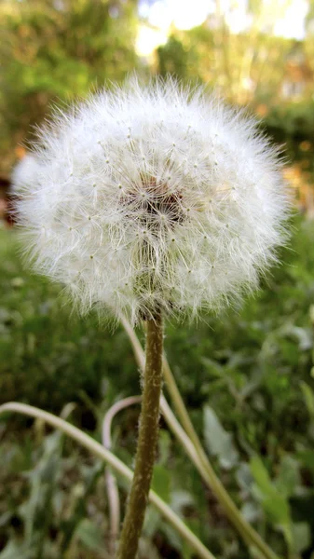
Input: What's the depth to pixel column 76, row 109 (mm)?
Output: 161 millimeters.
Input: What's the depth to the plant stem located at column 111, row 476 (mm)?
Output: 219 millimeters.
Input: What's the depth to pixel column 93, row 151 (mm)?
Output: 144 millimeters.
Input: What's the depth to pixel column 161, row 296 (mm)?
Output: 132 millimeters.
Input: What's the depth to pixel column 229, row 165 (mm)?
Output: 145 millimeters.
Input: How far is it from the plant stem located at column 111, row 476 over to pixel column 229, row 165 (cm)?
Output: Roughly 12.3 centimeters in a straight line.
